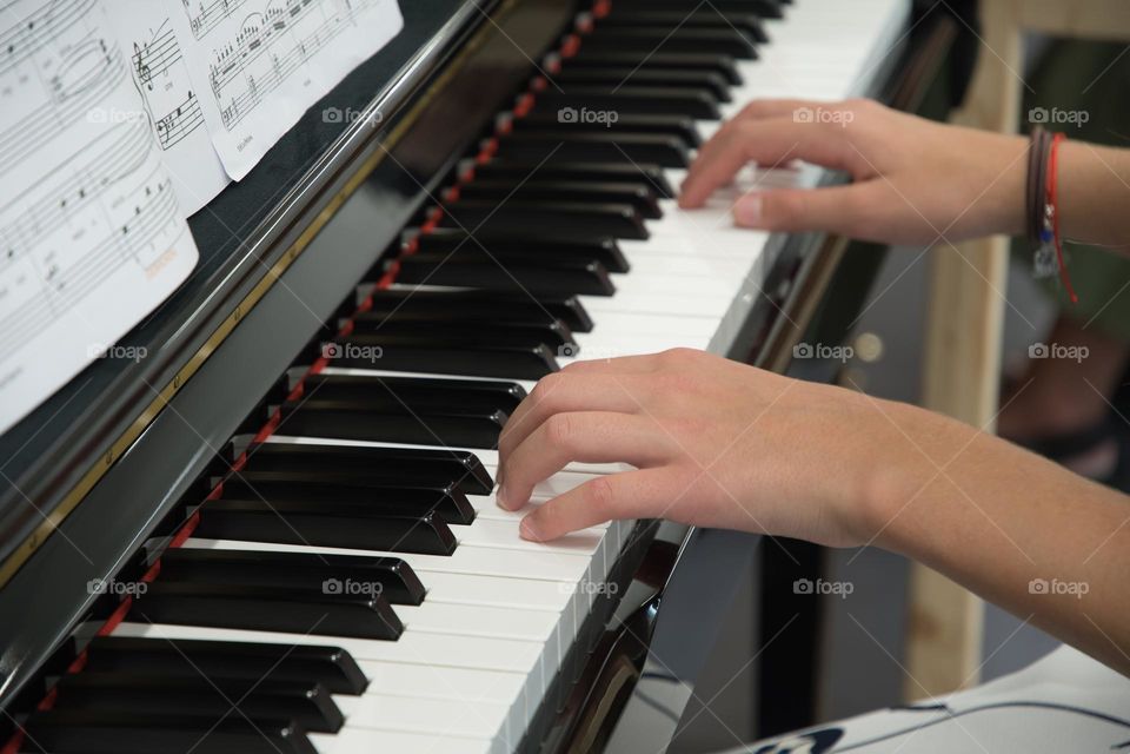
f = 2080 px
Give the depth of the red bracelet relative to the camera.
Around 97.4 cm.

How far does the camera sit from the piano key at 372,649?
About 69.9 cm from the camera.

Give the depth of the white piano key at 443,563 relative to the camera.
Its depth is about 73.6 cm.

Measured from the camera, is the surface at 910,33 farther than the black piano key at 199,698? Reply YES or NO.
YES

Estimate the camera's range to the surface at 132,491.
Maybe 72.2 cm.

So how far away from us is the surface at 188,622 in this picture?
About 71.8 cm from the camera.

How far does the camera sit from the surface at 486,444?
I'd say 79.7 cm.

